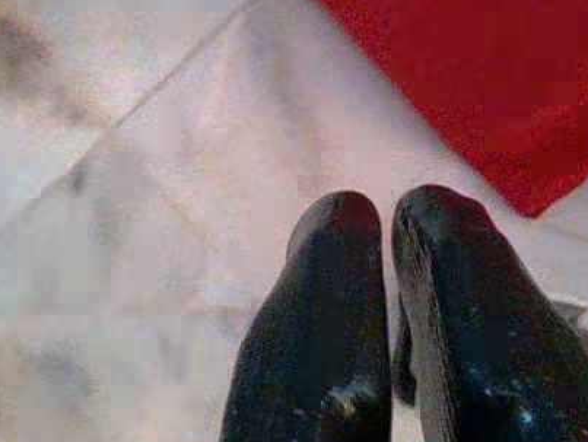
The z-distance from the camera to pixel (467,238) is 7 centimetres.
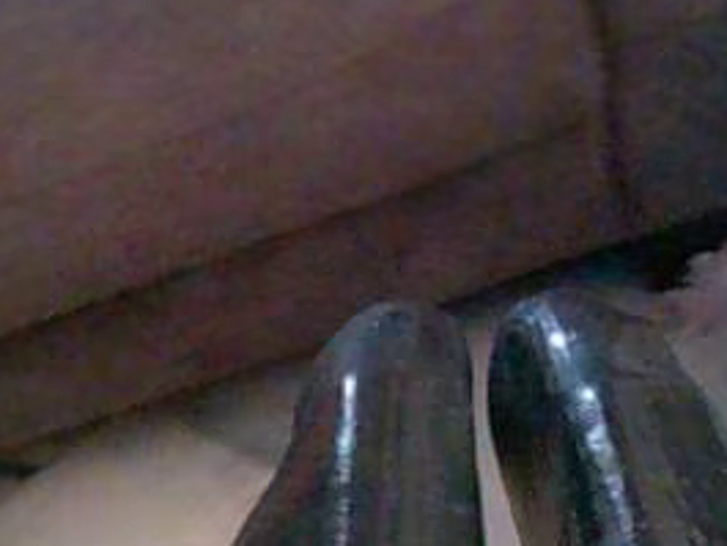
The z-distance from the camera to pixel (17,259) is 90 centimetres.
